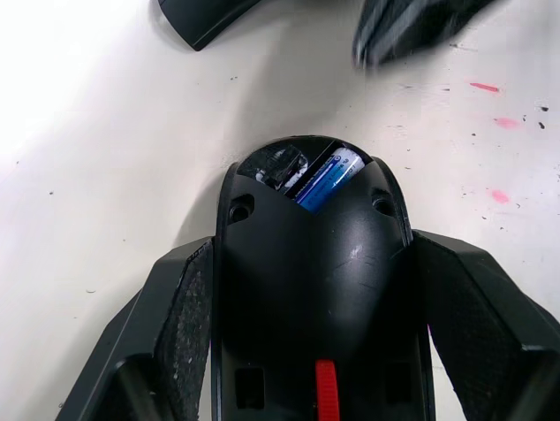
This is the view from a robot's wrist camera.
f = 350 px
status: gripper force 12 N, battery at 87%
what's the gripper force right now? 12 N
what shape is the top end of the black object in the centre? rounded, like an arch
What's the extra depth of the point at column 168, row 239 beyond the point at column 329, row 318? 0.056 metres
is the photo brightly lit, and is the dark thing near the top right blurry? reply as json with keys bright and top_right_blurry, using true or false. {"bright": true, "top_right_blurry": true}
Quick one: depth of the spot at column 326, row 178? 0.101 metres
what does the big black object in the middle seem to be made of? it looks like smooth, shiny black plastic.
